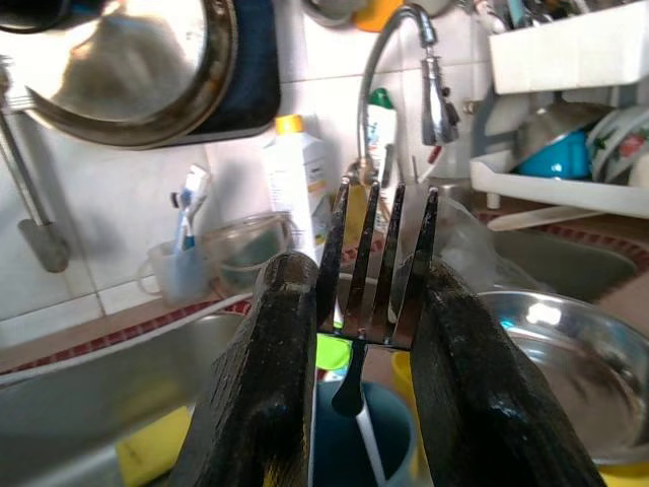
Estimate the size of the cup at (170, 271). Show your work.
Actual span ~ 8.9 cm
Opposite edges: (163, 242), (179, 305)
Apparent span = sqrt((179 - 163)**2 + (305 - 242)**2) = 65 px
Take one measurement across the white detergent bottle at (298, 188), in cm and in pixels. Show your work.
Actual span ~ 8.2 cm
Opposite edges: (270, 191), (325, 187)
Apparent span = sqrt((325 - 270)**2 + (191 - 187)**2) = 55 px
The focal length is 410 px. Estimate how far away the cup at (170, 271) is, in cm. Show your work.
Distance from the camera = focal length * actual span / apparent span = 410 * 8.9 / 65 = 56.1 cm
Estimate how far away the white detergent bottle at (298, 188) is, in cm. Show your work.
Distance from the camera = focal length * actual span / apparent span = 410 * 8.2 / 55 = 61.1 cm
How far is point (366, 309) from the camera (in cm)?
9.8
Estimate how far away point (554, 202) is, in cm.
64.7
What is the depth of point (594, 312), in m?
0.270
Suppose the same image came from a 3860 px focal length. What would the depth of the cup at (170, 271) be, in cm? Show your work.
Distance from the camera = focal length * actual span / apparent span = 3860 * 8.9 / 65 = 528.5 cm
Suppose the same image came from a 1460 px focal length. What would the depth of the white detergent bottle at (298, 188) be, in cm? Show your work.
Distance from the camera = focal length * actual span / apparent span = 1460 * 8.2 / 55 = 217.7 cm
